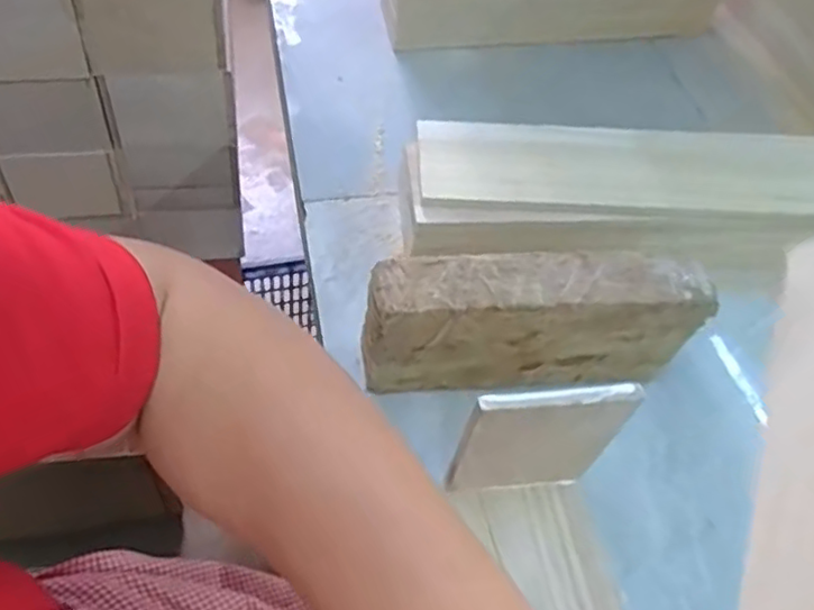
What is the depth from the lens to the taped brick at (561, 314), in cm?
47.4
